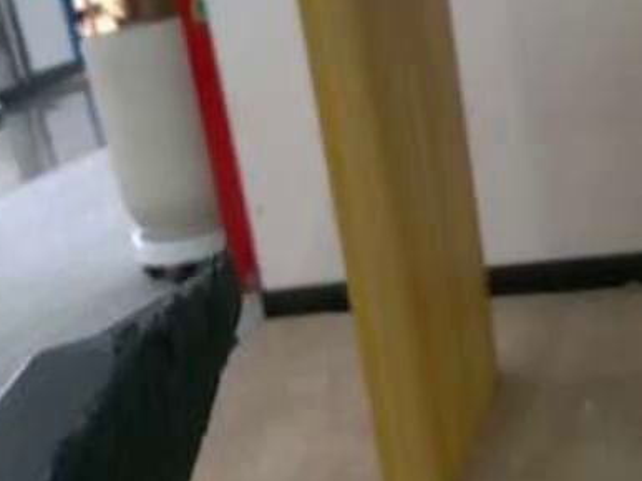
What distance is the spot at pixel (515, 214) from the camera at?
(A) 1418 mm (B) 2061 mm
(A) 1418 mm
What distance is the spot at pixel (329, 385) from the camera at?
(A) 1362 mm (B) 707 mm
(A) 1362 mm
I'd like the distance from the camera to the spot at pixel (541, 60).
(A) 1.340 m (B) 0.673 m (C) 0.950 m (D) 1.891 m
(A) 1.340 m
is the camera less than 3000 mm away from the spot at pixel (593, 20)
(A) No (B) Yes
(B) Yes
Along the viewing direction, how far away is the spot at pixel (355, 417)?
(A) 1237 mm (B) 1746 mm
(A) 1237 mm
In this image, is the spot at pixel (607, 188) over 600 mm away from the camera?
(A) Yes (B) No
(A) Yes
